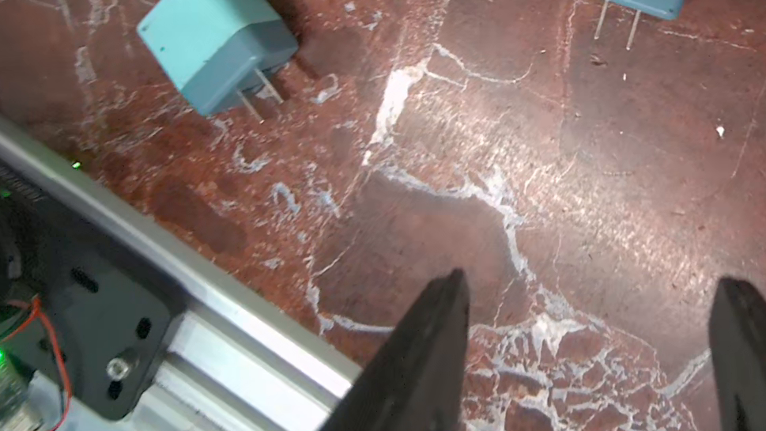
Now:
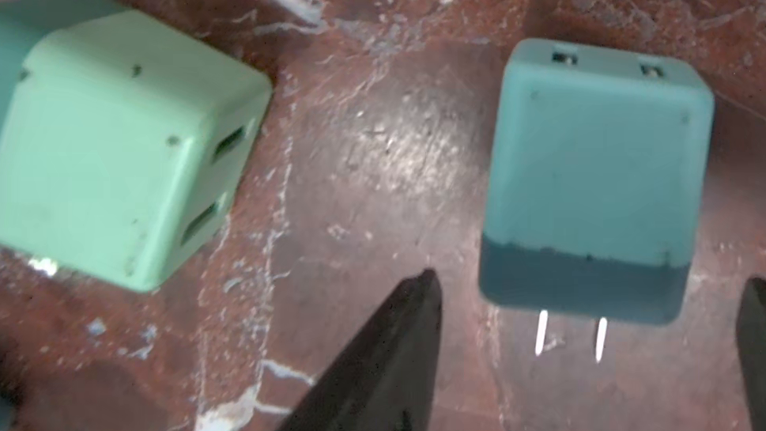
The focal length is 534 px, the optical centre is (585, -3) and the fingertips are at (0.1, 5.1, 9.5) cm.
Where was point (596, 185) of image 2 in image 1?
out of view
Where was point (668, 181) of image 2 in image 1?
out of view
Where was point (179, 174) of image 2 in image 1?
out of view
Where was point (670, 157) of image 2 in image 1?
out of view
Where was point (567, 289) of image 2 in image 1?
out of view
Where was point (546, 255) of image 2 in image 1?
out of view
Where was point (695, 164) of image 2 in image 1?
out of view
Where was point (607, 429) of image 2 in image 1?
[624, 126]
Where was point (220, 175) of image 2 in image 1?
out of view
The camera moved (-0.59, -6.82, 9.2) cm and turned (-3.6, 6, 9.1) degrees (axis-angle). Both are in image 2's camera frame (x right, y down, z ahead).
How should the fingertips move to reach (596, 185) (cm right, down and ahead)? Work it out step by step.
Match in image 1: out of view, so can't triangulate
Estimated depth ≈ 9.9 cm
Right of the camera ≈ 0.2 cm
Down from the camera ≈ 3.3 cm
Offset = (right, down, depth) - fingertips = (0.2, 3.3, 9.9) - (0.1, 5.1, 9.5) = (0.1, -1.8, 0.4) cm
Is that point where the fingertips would close? maybe
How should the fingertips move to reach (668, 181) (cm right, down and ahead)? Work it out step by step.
Match in image 1: out of view, so can't triangulate
Estimated depth ≈ 9.9 cm
Right of the camera ≈ 1.5 cm
Down from the camera ≈ 3.2 cm
Offset = (right, down, depth) - fingertips = (1.5, 3.2, 9.9) - (0.1, 5.1, 9.5) = (1.4, -1.9, 0.4) cm
Is that point where the fingertips would close? maybe
